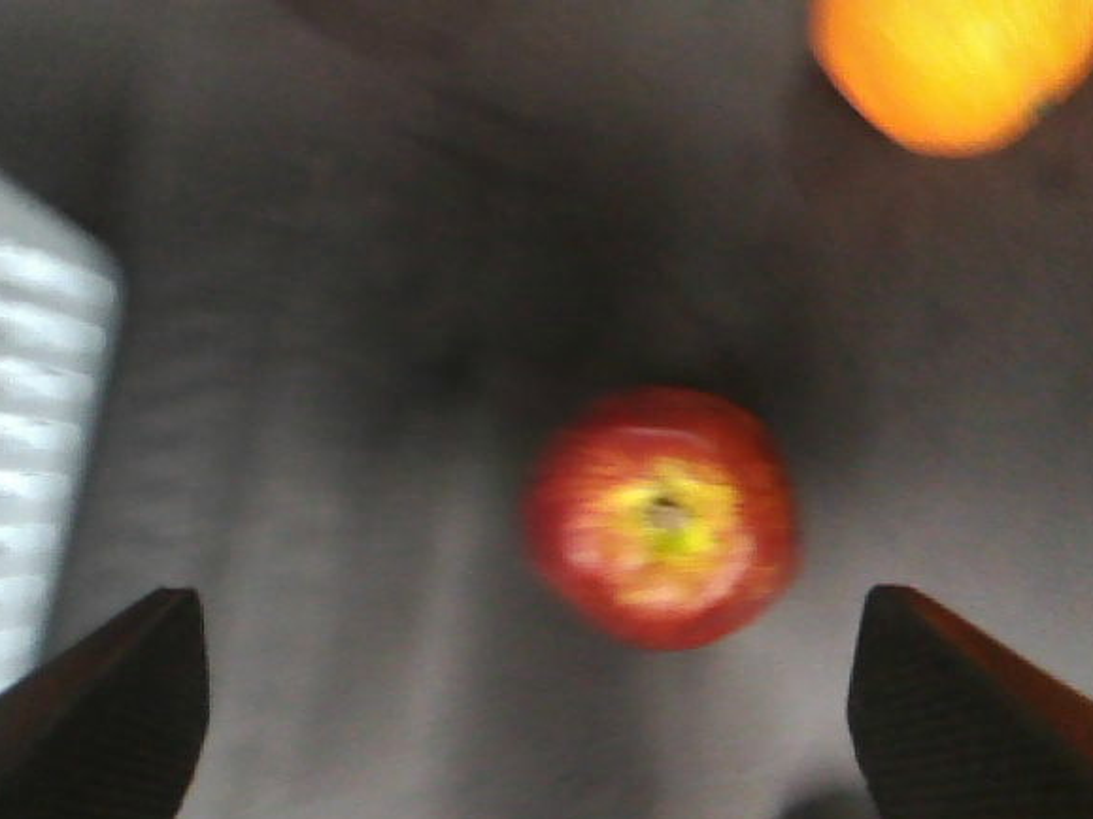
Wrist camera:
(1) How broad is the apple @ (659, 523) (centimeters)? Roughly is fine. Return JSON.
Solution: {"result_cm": 7}
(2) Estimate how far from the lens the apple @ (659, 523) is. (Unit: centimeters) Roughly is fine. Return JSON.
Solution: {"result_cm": 22}
